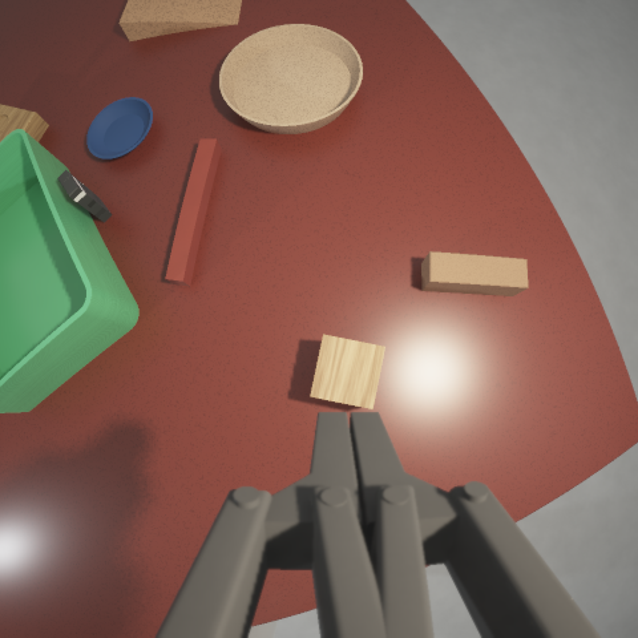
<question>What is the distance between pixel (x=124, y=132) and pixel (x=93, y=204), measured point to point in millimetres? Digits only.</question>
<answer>101</answer>
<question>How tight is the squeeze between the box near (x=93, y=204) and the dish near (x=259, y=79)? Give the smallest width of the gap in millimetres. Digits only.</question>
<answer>150</answer>
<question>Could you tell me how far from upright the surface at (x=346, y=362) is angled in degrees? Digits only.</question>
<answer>90</answer>
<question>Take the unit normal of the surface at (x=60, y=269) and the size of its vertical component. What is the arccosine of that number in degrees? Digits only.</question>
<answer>0</answer>
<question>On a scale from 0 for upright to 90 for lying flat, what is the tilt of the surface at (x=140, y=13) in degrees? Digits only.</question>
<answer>76</answer>
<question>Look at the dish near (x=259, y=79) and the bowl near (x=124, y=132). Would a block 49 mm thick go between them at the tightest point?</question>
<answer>Yes</answer>
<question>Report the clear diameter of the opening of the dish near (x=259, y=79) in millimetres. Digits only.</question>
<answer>133</answer>
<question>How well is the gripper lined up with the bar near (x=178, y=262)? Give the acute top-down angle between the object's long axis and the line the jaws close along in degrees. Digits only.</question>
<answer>82</answer>
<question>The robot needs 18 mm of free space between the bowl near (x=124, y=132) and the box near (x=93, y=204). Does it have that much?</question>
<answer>Yes</answer>
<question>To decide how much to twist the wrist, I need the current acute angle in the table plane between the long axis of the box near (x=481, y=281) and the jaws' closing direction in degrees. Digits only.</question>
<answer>3</answer>
